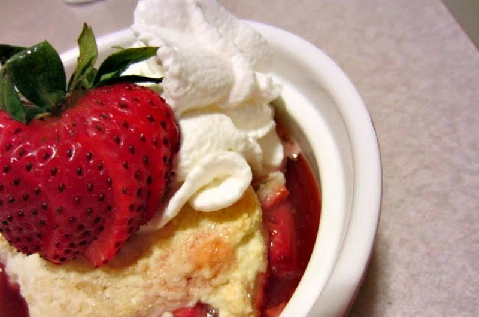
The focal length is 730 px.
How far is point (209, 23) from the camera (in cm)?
20.5
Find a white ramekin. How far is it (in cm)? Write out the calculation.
Position in the image: (330, 160)
Edges: (260, 24), (358, 285)
Size in pixels = √((358 - 260)² + (285 - 24)²) = 279 px
True size ≈ 7.3 cm
Depth = focal length × true size / size in pixels = 730 × 7.3 / 279 = 19.1 cm
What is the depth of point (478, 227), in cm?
21.3
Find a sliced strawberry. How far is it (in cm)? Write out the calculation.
Position in the image: (282, 238)
Edges: (279, 203), (284, 272)
Size in pixels = √((284 - 279)² + (272 - 203)²) = 69 px
True size ≈ 1.9 cm
Depth = focal length × true size / size in pixels = 730 × 1.9 / 69 = 20.1 cm
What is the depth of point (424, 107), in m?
0.246
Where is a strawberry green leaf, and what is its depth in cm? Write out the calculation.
Position in the image: (39, 75)
Edges: (26, 49), (55, 107)
Size in pixels = √((55 - 26)² + (107 - 49)²) = 65 px
True size ≈ 1.5 cm
Depth = focal length × true size / size in pixels = 730 × 1.5 / 65 = 16.8 cm
